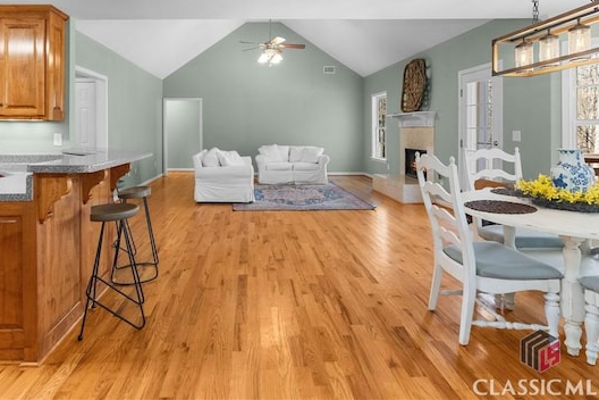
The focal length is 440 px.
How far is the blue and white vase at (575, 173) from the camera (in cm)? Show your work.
Edge pixels: (550, 173), (594, 173)
Actual size: about 24.3 cm
Size in the image = 594 - 550 = 44 px
Distance from the camera = focal length * actual size / size in the image = 440 * 24.3 / 44 = 243.0 cm
